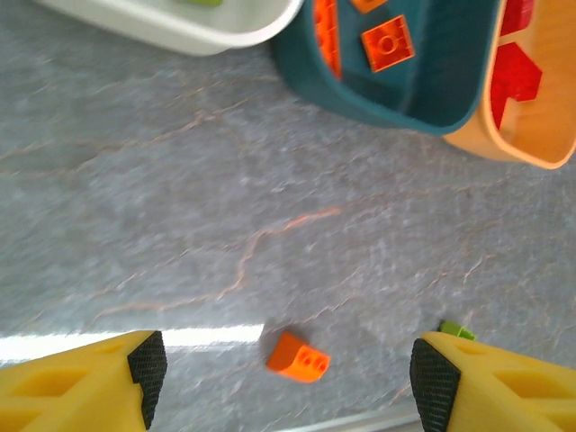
Input: depth from camera for the spot at (252, 345)
A: 10.8 in
B: 23.6 in
Output: A
Input: For this image, determine the depth of the spot at (399, 310).
A: 7.0 in
B: 13.8 in
Output: B
Input: Estimate the camera's range to the spot at (553, 58).
A: 55.0 in
B: 35.4 in
C: 22.9 in
D: 14.7 in
Output: D
Input: Say the depth of the spot at (52, 140).
A: 3.9 in
B: 7.8 in
C: 15.4 in
D: 2.0 in
Output: B
Input: How far from the camera would you say the spot at (117, 32) is?
A: 11.6 in
B: 5.7 in
C: 16.4 in
D: 8.1 in
Output: D
Input: Which is farther out, the spot at (58, 236) or the spot at (203, 287)?
A: the spot at (58, 236)
B: the spot at (203, 287)
Output: B
Input: Let me check the distance from the spot at (52, 140) to the spot at (399, 310).
A: 12.5 in
B: 21.5 in
Output: A
